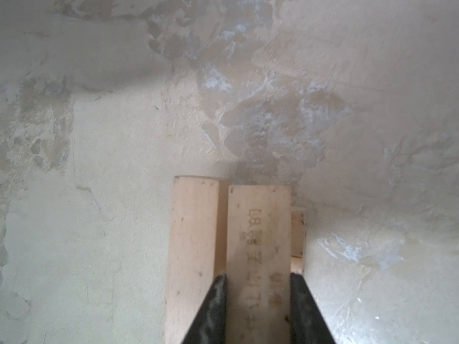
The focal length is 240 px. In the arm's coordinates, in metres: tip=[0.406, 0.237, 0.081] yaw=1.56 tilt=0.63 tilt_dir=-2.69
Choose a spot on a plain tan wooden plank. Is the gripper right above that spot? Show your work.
Plain tan wooden plank: pixel (258, 250)
Spot straight below the gripper: (255, 293)
Error right in the image ≈ 0.003 m
Error up in the image ≈ 0.017 m
Image right, in the arm's axes = (cos(yaw), sin(yaw)) = (cos(1.56), sin(1.56)) = (0.011, 1.000)
Image up, in the arm's axes = (-sin(yaw), cos(yaw)) = (-1.000, 0.011)
Move = error right × image right + error up × image up = 0.003 × (0.011, 1.000) + 0.017 × (-1.000, 0.011) = (-0.017, 0.003) m
Goal = tip + move = (0.406, 0.237) + (-0.017, 0.003) = (0.389, 0.240) m
Distance to move = √((-0.017)² + 0.003²) = 0.017 m
Lined up (within 0.02 m)? 0.017 < 0.02, so yes
